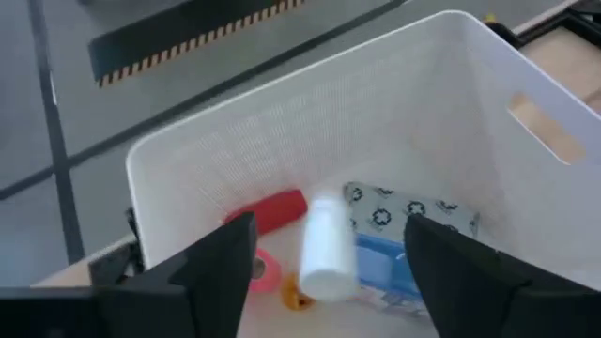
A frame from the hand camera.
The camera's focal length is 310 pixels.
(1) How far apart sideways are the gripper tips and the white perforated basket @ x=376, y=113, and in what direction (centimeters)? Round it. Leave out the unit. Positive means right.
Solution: 8
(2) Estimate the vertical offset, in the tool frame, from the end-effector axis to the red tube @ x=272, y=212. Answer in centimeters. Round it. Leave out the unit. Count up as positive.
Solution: -14
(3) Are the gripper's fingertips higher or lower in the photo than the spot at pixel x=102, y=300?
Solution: higher
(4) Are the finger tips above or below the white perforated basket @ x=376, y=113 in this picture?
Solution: below
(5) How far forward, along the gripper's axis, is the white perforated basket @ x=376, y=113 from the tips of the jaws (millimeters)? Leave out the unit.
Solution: 307
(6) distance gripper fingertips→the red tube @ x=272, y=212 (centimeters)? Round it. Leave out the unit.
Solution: 31
